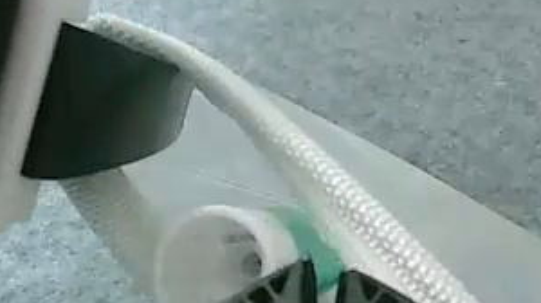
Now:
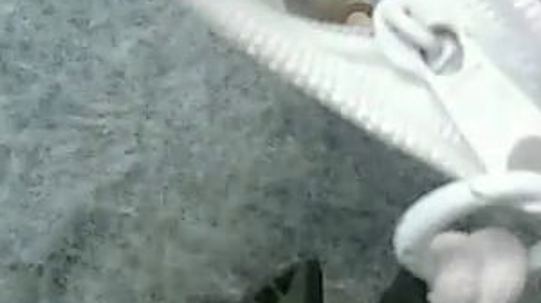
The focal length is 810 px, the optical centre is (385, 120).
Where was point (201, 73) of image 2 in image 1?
out of view
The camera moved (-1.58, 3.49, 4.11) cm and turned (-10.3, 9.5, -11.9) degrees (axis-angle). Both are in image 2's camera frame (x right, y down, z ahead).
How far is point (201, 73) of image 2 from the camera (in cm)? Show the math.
Match in image 1: out of view, so can't triangulate
Depth by eye ≈ 28.1 cm
